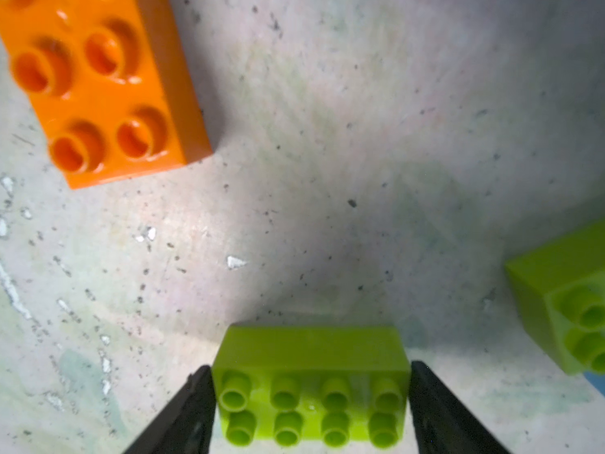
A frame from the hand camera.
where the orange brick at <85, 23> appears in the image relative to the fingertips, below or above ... Above.
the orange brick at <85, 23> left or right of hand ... Left.
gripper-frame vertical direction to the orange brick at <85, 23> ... Up.
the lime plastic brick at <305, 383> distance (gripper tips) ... 1 cm.
